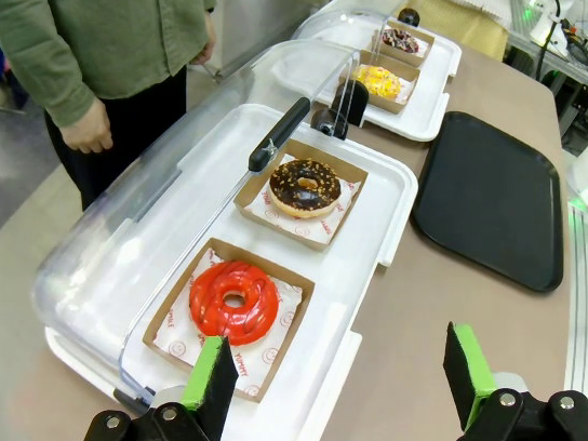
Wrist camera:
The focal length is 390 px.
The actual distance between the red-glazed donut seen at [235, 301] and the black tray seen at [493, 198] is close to 17.5 inches.
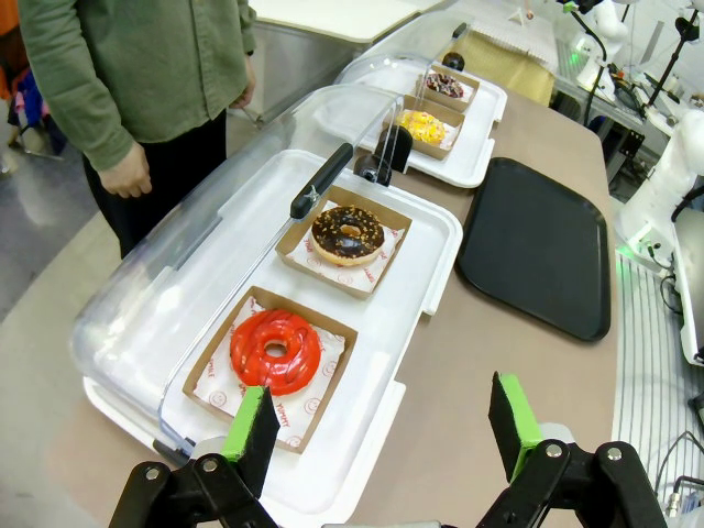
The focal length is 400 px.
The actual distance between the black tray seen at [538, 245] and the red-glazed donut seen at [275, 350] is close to 17.5 inches.
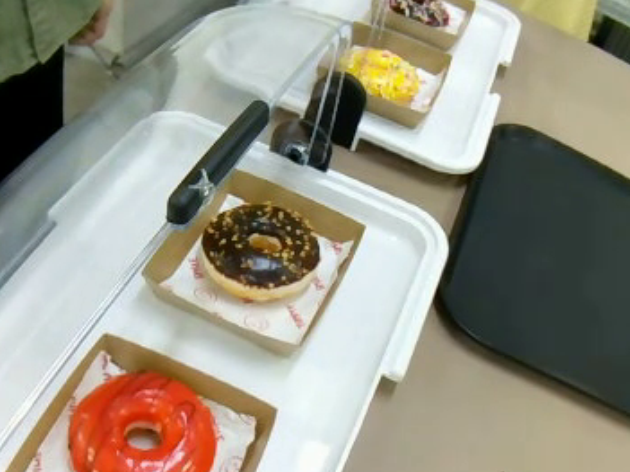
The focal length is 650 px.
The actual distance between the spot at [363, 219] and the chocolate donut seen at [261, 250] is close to 4.6 inches.
